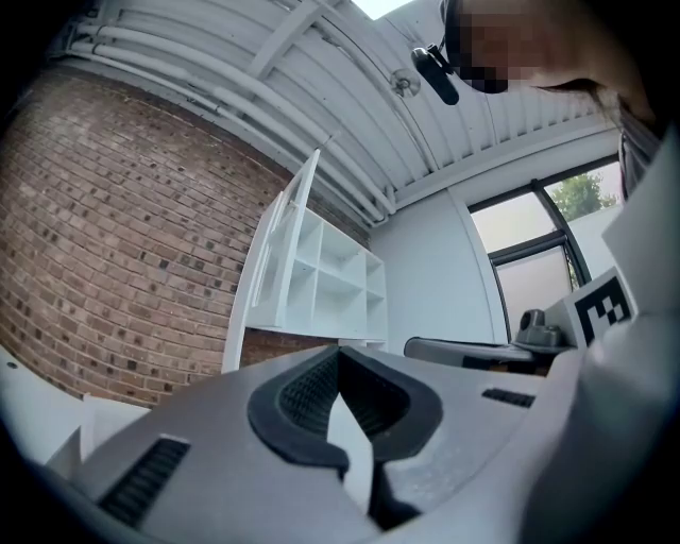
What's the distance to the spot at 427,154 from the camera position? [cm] 132.2 cm
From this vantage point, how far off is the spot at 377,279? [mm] 1332 mm
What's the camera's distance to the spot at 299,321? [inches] 29.1 in
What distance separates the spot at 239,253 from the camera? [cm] 80.6 cm
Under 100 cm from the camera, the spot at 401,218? no
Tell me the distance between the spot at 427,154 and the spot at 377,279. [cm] 140.9 cm
